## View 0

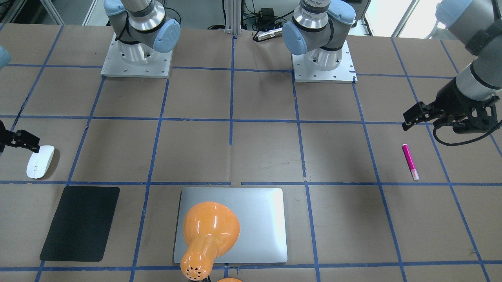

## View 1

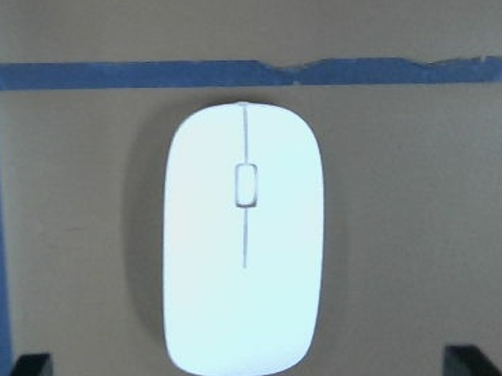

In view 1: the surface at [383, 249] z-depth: 26.2 centimeters
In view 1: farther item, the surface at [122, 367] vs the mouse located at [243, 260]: the surface at [122, 367]
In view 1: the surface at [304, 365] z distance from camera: 27.7 centimeters
